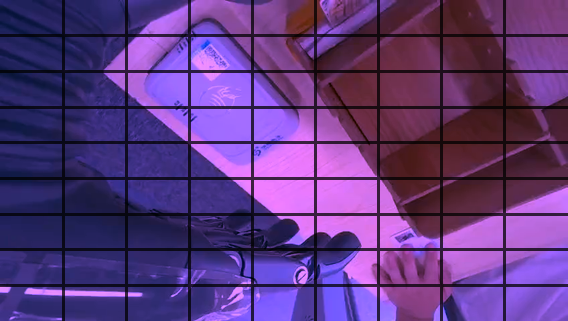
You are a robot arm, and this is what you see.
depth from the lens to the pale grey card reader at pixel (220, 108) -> roughly 26.0 cm
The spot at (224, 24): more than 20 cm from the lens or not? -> yep
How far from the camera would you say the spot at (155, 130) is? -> roughly 125.9 cm
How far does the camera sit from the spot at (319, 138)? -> roughly 31.9 cm
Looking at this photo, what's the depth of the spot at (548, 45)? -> roughly 19.8 cm
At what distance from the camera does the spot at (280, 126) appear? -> roughly 27.6 cm
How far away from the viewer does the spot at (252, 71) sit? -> roughly 24.4 cm
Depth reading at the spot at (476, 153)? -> roughly 19.5 cm
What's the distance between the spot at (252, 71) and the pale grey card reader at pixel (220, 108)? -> roughly 4.5 cm
